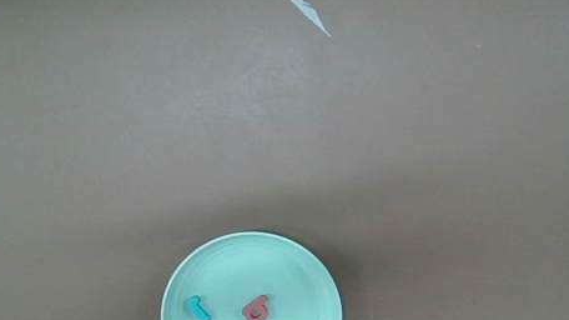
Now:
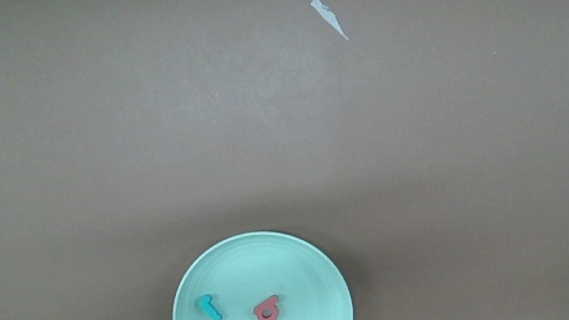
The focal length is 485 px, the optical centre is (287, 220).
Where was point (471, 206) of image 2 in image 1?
[459, 202]
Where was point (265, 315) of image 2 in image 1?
[254, 315]
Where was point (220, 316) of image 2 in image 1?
[208, 317]
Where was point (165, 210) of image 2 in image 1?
[151, 212]
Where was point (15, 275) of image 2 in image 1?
[3, 280]
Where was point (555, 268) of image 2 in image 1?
[546, 261]
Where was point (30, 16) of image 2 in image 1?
[10, 21]
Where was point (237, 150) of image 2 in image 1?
[222, 150]
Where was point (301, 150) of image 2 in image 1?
[286, 149]
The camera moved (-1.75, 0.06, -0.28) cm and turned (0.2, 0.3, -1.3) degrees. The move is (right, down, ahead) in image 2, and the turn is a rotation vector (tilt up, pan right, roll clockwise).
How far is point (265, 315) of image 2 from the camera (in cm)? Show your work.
In image 1: (254, 315)
Lens distortion: small
With the camera's turn undone = (254, 315) rotated by (-0.2, -0.3, 1.3) degrees = (249, 316)
Shift in x = 249 - 265 = -16 px
Pixels from centre = 249 - 287 = -38 px
Depth = (focal length · move right - pixels from centre · move ahead) / shift = (485 · (-1.75) - (-38) · (-0.28)) / (-16) = (-848.75 - 10.64) / (-16) = -859.39 / (-16) = 53.7 cm
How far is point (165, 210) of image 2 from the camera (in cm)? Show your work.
In image 1: (151, 212)
Lens distortion: small
With the camera's turn undone = (151, 212) rotated by (-0.2, -0.3, 1.3) degrees = (148, 211)
Shift in x = 148 - 165 = -17 px
Pixels from centre = 148 - 287 = -139 px
Depth = (focal length · move right - pixels from centre · move ahead) / shift = (485 · (-1.75) - (-139) · (-0.28)) / (-17) = (-848.75 - 38.92) / (-17) = -887.67 / (-17) = 52.2 cm
